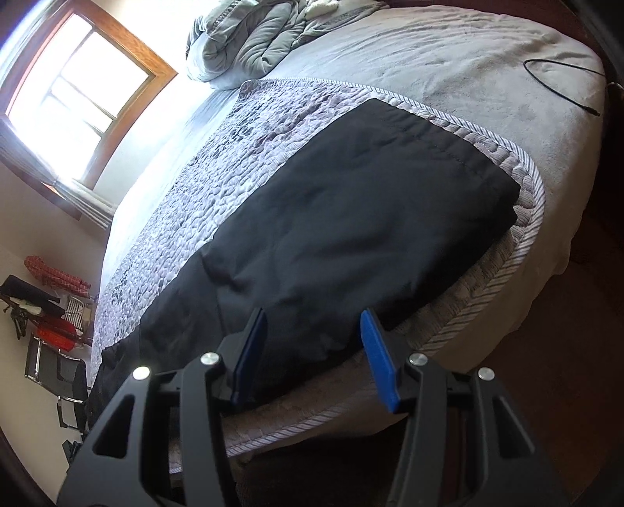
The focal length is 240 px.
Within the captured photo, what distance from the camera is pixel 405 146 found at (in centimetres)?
16.3

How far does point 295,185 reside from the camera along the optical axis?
0.717ft

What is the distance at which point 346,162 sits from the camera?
19.3 cm

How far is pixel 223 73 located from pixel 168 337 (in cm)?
104.8

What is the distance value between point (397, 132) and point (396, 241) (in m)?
0.101

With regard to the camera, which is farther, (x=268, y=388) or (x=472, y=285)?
(x=268, y=388)

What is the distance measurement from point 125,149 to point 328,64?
2.036 m

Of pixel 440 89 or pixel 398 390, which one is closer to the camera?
pixel 398 390

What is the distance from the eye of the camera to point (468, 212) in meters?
0.121

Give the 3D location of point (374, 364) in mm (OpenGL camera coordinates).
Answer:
(25, -45, -91)

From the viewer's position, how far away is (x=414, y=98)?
0.227m

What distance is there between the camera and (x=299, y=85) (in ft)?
1.399

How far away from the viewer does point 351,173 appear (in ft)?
0.608

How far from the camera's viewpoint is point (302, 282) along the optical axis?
6.65 inches

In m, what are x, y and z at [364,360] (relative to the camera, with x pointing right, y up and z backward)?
(0.036, -0.075, -0.159)

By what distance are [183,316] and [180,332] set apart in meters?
0.021

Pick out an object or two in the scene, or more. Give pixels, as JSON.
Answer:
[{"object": "black cable", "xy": [554, 90]}, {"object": "rumpled grey duvet", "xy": [249, 35]}]

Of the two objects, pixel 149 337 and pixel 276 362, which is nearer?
pixel 276 362
